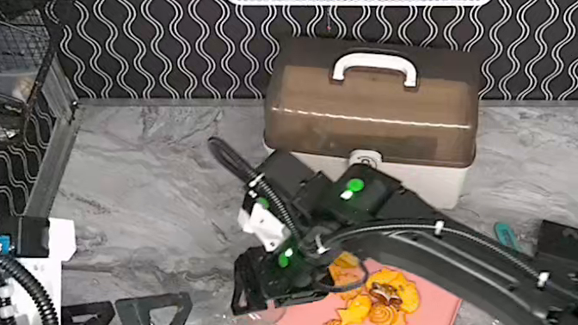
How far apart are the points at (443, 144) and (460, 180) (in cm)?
6.7
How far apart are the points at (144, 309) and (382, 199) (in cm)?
24.1
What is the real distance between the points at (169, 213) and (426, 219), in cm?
61.1
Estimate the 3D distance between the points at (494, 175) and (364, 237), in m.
0.58
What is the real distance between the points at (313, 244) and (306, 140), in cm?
45.1
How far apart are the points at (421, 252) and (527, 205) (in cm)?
57.3
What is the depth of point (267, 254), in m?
0.73
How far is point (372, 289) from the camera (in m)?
0.95
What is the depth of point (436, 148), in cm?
102.7
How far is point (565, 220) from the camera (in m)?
1.06
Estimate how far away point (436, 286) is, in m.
0.57
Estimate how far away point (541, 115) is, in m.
1.22
